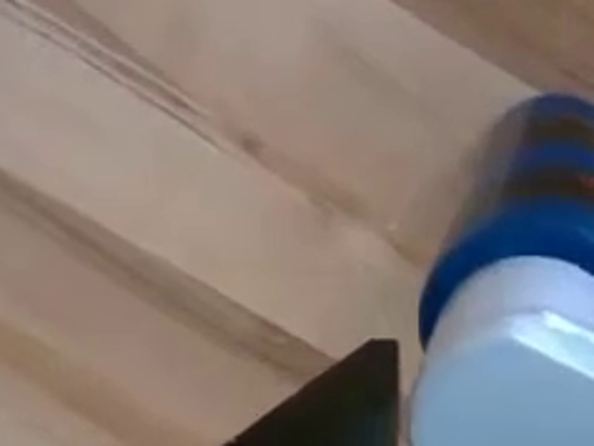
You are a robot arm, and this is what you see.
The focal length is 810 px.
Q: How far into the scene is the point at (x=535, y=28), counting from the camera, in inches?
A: 7in.
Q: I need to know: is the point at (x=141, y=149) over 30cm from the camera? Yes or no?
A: No.
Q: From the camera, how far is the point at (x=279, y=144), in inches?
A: 8in.
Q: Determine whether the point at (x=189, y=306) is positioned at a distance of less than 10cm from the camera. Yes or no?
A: No.
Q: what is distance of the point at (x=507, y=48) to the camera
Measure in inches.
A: 7in.
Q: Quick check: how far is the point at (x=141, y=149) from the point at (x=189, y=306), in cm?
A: 4cm.
